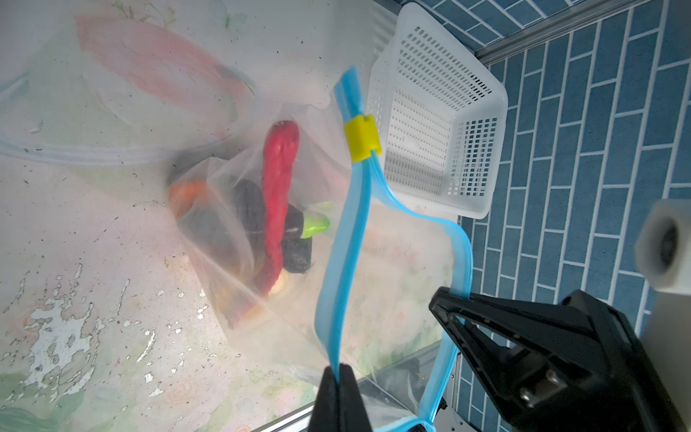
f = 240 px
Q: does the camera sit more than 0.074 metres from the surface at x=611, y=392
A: yes
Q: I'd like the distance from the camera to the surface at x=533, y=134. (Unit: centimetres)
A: That's 58.2 centimetres.
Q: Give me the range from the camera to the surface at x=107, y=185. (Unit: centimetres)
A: Around 28.0 centimetres.
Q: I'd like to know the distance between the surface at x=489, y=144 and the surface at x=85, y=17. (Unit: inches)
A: Looks like 26.7 inches.
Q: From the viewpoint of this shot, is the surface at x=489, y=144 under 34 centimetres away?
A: no
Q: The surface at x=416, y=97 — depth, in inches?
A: Roughly 20.4 inches from the viewpoint.
